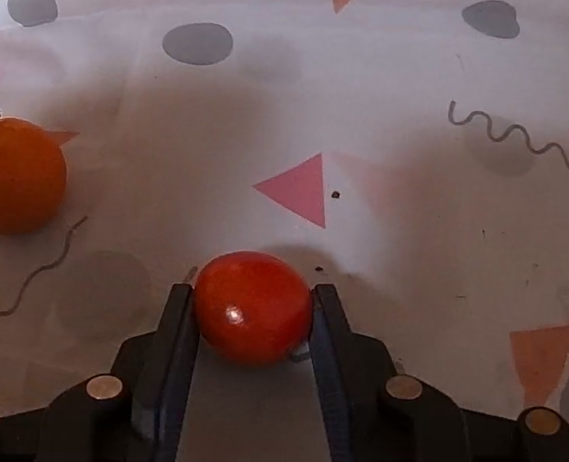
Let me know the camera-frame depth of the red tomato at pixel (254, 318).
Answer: 10.9 centimetres.
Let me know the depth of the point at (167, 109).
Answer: 17.4 centimetres.
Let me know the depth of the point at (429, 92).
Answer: 17.8 centimetres.
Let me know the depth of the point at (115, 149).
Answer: 16.4 centimetres.
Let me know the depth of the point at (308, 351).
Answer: 12.3 centimetres.
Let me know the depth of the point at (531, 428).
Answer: 6.9 centimetres.
